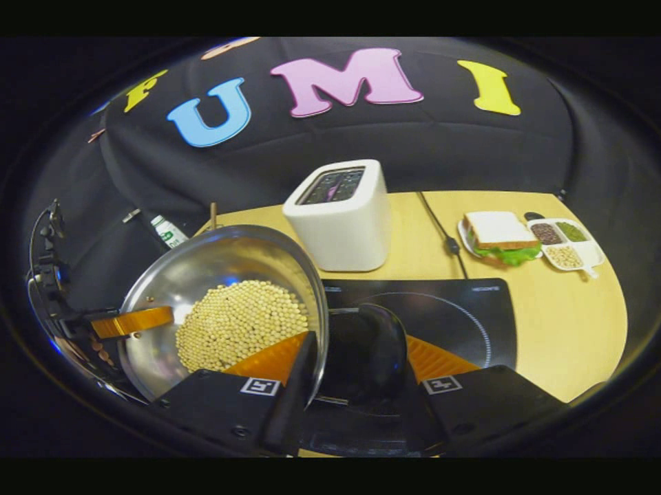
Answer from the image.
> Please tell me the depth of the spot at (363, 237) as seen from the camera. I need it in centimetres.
around 27.1 centimetres
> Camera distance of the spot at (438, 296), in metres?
around 0.216 metres
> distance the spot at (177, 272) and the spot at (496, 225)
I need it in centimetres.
around 49.8 centimetres
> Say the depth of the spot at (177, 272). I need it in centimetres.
around 22.1 centimetres
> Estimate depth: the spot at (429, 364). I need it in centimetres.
around 7.9 centimetres
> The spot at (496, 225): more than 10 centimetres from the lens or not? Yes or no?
yes
